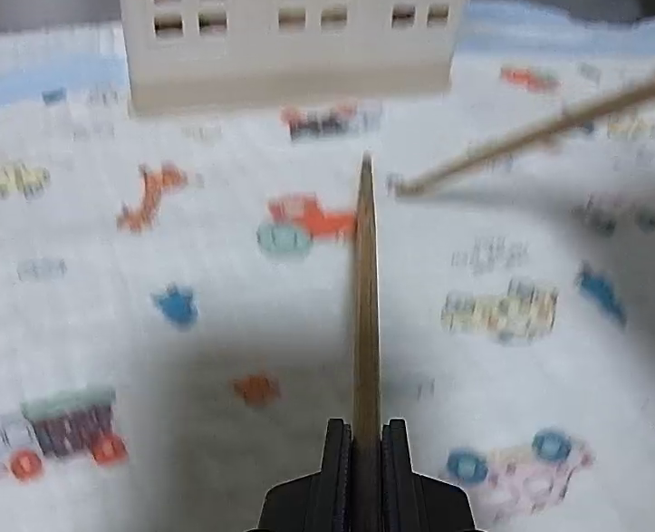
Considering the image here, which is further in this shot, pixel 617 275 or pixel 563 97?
pixel 563 97

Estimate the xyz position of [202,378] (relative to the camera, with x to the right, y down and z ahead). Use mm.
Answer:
(-43, 38, 184)

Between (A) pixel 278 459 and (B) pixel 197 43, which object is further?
(B) pixel 197 43

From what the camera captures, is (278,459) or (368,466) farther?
(278,459)

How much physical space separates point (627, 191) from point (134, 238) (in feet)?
0.843

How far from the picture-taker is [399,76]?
308mm

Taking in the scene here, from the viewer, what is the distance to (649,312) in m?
0.221

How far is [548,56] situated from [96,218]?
0.348 meters

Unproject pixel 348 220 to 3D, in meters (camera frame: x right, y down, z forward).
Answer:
(0.009, -0.020, 0.242)

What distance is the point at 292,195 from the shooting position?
250 millimetres

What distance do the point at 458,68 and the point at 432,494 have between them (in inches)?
12.77

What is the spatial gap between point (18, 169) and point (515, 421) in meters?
0.254

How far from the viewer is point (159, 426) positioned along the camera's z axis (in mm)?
170

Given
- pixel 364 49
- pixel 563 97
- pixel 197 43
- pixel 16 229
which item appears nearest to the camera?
pixel 16 229

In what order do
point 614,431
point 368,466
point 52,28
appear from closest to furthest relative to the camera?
1. point 368,466
2. point 614,431
3. point 52,28

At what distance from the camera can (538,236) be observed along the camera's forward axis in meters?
0.245

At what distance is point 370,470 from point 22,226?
192mm

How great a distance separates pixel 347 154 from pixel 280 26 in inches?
2.95

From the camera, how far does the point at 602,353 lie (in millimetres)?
203

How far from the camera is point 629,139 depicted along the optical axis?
0.321 metres

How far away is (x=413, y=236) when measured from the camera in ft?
0.781

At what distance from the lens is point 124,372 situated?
0.182m

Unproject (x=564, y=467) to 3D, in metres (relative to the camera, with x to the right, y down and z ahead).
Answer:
(0.081, 0.068, 0.170)
